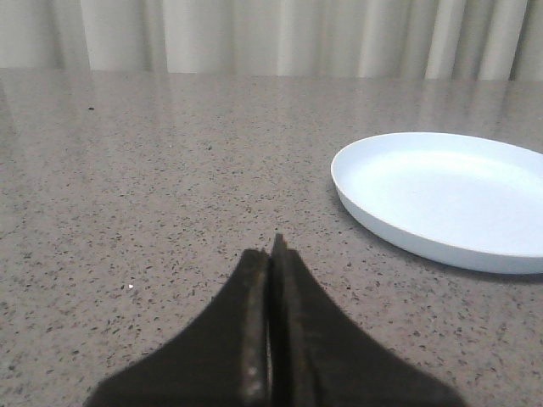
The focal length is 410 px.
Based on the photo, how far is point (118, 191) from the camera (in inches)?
12.28

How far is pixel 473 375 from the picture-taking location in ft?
0.568

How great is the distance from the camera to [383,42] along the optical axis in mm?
655

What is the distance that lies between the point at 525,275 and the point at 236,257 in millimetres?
161

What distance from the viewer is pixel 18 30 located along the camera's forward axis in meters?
0.657

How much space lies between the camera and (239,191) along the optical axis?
315 millimetres

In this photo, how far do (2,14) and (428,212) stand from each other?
27.20 inches

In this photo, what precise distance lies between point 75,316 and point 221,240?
89 mm

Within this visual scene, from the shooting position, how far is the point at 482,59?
67.6cm

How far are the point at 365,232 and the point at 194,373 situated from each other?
0.218 m

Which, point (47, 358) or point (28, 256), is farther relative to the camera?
point (28, 256)

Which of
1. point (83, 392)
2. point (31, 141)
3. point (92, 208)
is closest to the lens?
point (83, 392)

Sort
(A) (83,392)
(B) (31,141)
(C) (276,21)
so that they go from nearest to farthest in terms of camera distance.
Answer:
(A) (83,392)
(B) (31,141)
(C) (276,21)

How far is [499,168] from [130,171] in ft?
1.006

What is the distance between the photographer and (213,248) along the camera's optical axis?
25.0 cm

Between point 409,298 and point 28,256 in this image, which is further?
point 28,256

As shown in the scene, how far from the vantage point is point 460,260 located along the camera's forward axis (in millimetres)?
228

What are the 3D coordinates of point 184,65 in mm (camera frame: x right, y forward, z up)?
(-140, 668, 191)

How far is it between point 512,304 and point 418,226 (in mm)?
75

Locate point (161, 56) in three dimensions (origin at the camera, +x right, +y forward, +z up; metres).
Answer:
(-0.180, 0.681, 0.209)

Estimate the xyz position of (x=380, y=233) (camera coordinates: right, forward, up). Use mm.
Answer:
(66, 252, -30)

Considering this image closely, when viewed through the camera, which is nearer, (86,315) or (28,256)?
(86,315)

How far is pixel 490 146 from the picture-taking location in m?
0.361
